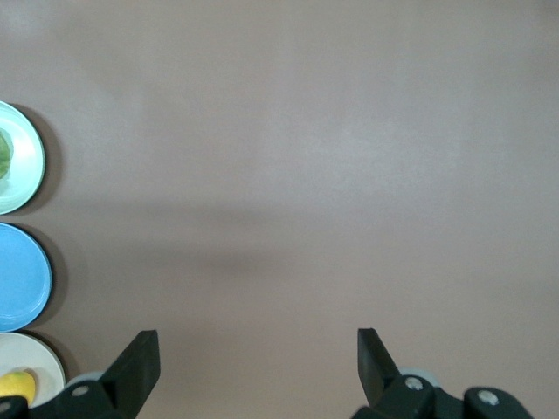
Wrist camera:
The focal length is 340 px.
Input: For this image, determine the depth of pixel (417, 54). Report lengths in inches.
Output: 21.3
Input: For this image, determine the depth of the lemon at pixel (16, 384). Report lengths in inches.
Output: 22.8
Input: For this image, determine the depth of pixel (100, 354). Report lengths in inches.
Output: 24.4
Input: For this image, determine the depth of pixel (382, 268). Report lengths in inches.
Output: 22.8
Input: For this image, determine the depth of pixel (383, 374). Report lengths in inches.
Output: 4.5
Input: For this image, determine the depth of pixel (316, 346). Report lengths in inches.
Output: 23.5
